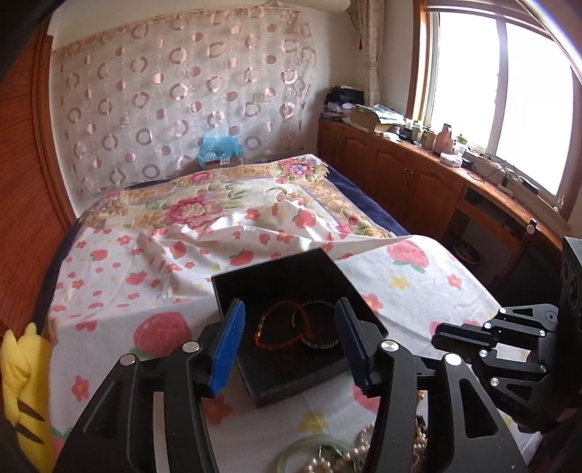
Please determine how far apart the surface at (175, 92) and the surface at (350, 60) are. Measure in m. A rough figure will do. 1.7 m
Could you work out the distance between the surface at (369, 191) and the surface at (216, 264) (m)? A rough figure will do. 1.4 m
Check if the surface at (369, 191) is closer to camera than the surface at (177, 337). Yes or no? No
How far into the scene is the surface at (216, 264), counting from the camera (m)? A rough figure will do. 0.7 m
Which is the more distant of the surface at (175, 92) and the surface at (176, 246)? The surface at (175, 92)
From where this photo was taken, how far away is the surface at (289, 60) (m)? A rough figure will do. 1.4 m
Would the surface at (350, 60) be more than 0.8 m from the camera in this shot? Yes or no? Yes
